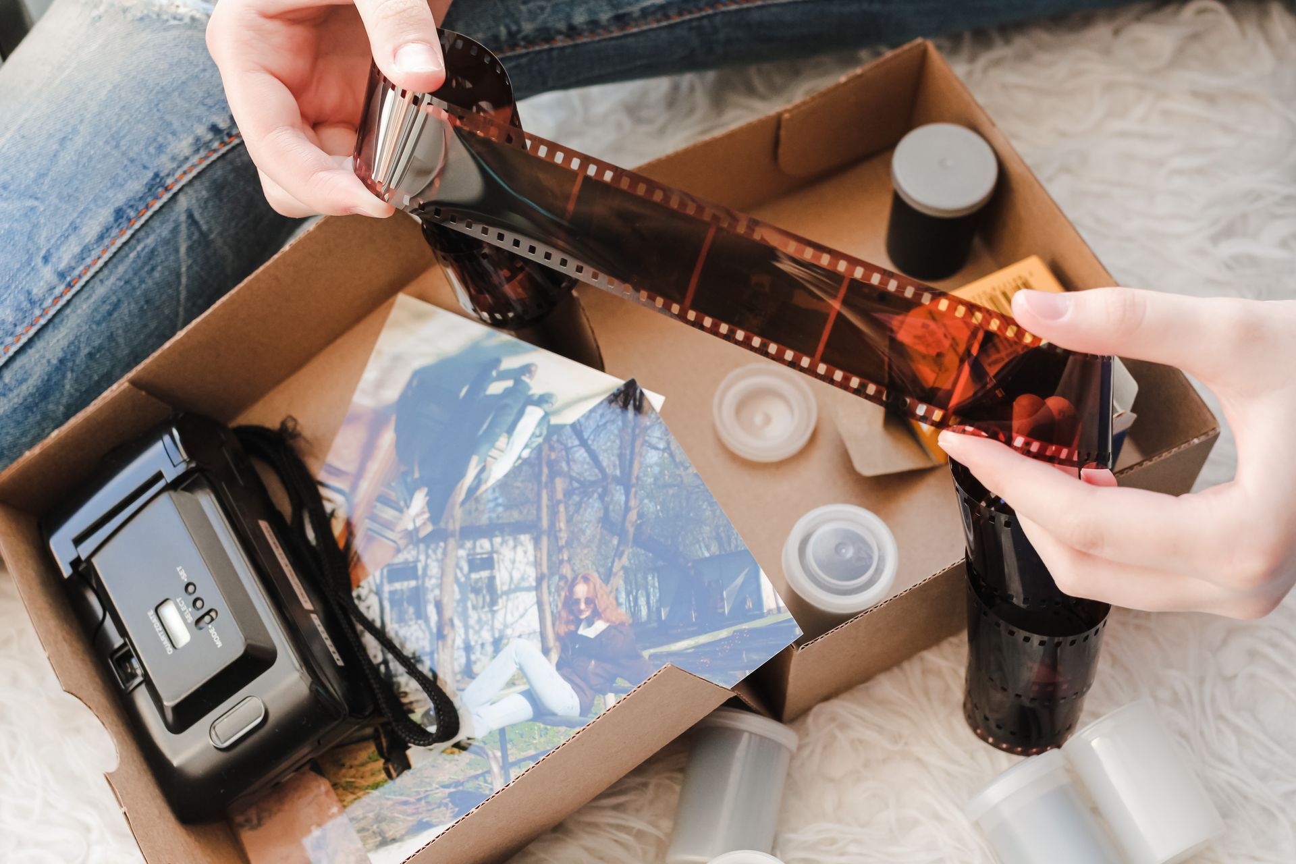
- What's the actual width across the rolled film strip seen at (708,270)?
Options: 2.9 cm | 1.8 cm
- 2.9 cm
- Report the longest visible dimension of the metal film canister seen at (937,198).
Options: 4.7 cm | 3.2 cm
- 4.7 cm
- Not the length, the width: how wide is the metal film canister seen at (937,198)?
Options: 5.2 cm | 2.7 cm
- 2.7 cm
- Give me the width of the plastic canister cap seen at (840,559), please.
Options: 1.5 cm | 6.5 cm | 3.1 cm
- 3.1 cm
